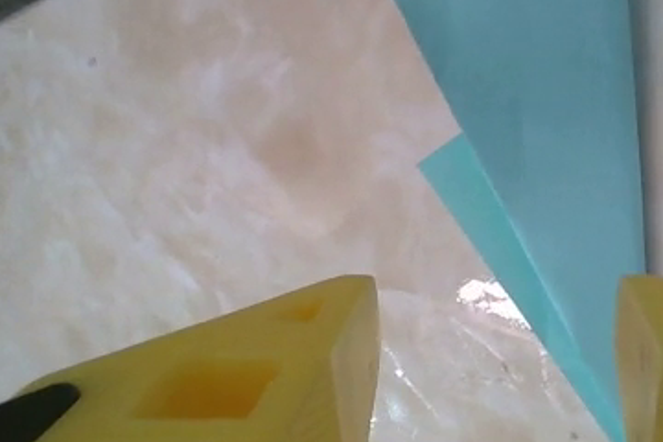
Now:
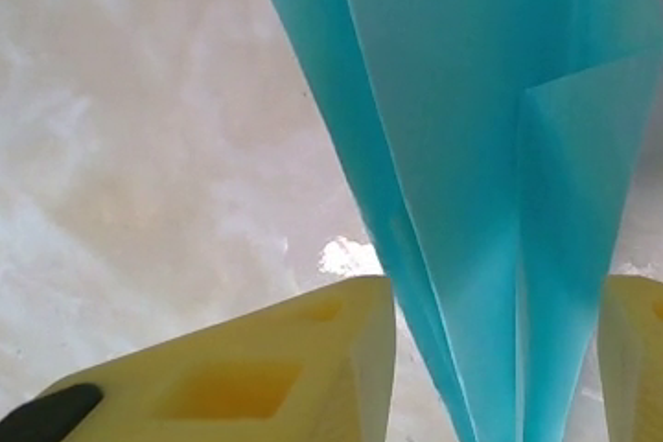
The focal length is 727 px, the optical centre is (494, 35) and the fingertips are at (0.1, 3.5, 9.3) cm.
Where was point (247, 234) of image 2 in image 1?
[395, 178]
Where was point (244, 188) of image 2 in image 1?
[396, 139]
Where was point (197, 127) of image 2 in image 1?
[367, 89]
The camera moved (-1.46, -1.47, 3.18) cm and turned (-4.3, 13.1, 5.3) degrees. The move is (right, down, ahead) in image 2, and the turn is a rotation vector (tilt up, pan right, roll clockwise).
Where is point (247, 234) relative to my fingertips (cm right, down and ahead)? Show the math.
Same point in image 1: (395, 178)
Lens distortion: small
Without the rotation = (395, 178) rotated by (4.3, -13.1, -5.3) degrees = (232, 145)
Shift in y = 145 - 234 = -89 px
Pixels from centre = 145 - 35 = 110 px
Depth = (focal length · move down - pixels from centre · move ahead) / shift = (727 · (-1.47) - 110 · 3.18) / (-89) = (-1068.69 - 349.8) / (-89) = -1418.49 / (-89) = 15.9 cm
Right of the camera = (x - centre x) · depth / focal length = (247 - 494) · 15.9 / 727 = -5.4 cm
Down from the camera = (y - centre y) · depth / focal length = (234 - 35) · 15.9 / 727 = 4.4 cm
From the fingertips = (right, down, depth) - fingertips = (-5.4, 4.4, 15.9) - (0.1, 3.5, 9.3) = (-5.5, 0.9, 6.6) cm
If I closed now, would that point be between the fingertips? no
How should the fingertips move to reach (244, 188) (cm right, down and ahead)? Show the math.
Same point in image 1: (396, 139)
Lens distortion: small
Without the rotation = (396, 139) rotated by (4.3, -13.1, -5.3) degrees = (228, 105)
Shift in y = 105 - 188 = -83 px
Pixels from centre = 105 - 35 = 70 px
Depth = (focal length · move down - pixels from centre · move ahead) / shift = (727 · (-1.47) - 70 · 3.18) / (-83) = (-1068.69 - 222.6) / (-83) = -1291.29 / (-83) = 15.6 cm
Right of the camera = (x - centre x) · depth / focal length = (244 - 494) · 15.6 / 727 = -5.4 cm
Down from the camera = (y - centre y) · depth / focal length = (188 - 35) · 15.6 / 727 = 3.3 cm
From the fingertips = (right, down, depth) - fingertips = (-5.4, 3.3, 15.6) - (0.1, 3.5, 9.3) = (-5.5, -0.2, 6.3) cm
If I closed now, would that point be between the fingertips? no
